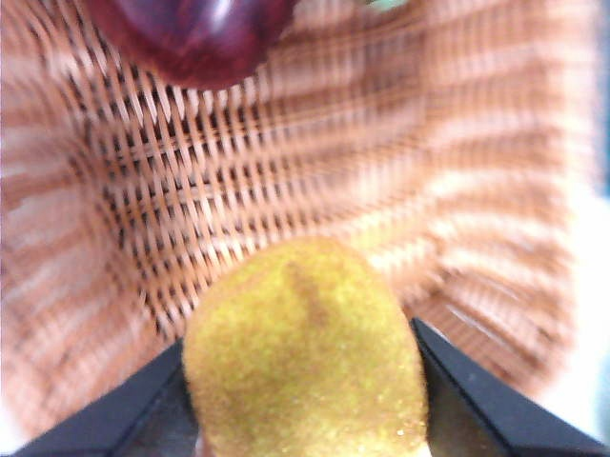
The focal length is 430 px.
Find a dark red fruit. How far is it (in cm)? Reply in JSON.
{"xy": [200, 43], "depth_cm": 12.6}
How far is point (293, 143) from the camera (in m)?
0.186
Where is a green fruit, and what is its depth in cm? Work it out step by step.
Pixel: (303, 364)
Endpoints: (184, 347), (416, 347)
Size in pixels = 416 − 184 = 232 px
Actual size ≈ 5.1 cm
Depth = focal length × actual size / size in pixels = 430 × 5.1 / 232 = 9.5 cm
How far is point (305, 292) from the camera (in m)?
0.093
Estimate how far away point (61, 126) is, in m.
0.160
